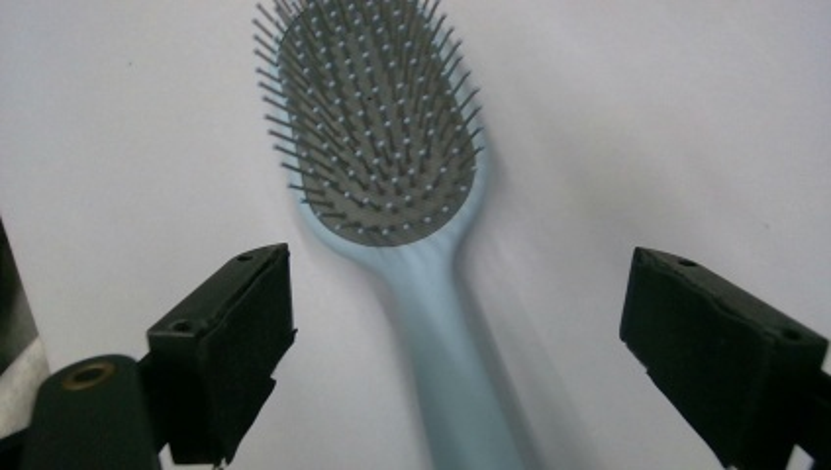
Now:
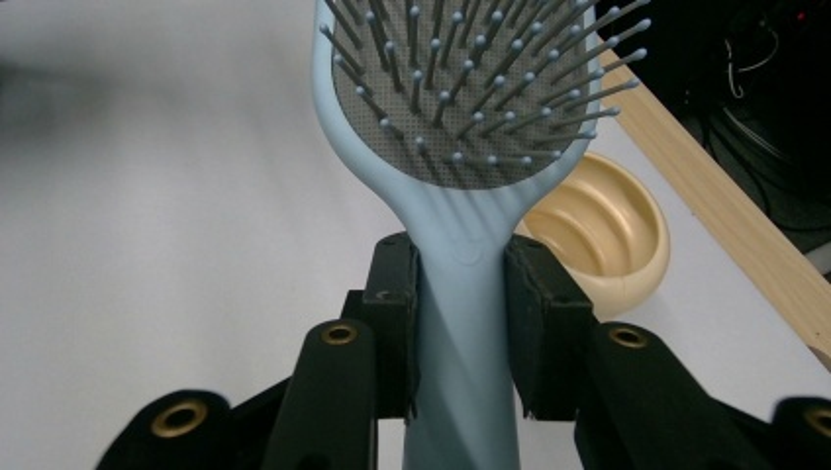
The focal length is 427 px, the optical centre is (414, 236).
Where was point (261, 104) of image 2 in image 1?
out of view
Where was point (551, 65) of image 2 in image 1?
moved
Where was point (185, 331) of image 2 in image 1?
out of view
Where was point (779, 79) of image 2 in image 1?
out of view
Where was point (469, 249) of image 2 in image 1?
moved
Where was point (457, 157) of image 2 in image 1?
moved
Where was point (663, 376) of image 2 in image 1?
on the gripper
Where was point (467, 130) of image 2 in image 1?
moved
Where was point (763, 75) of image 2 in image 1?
out of view
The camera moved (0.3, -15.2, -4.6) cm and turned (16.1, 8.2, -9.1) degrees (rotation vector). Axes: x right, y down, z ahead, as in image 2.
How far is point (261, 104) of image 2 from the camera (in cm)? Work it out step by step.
Same point in image 1: out of view, so can't triangulate
Depth by eye ~ 35.5 cm
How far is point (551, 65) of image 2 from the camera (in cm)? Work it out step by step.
Same point in image 1: it moved, so can't triangulate
Depth by eye ~ 9.3 cm
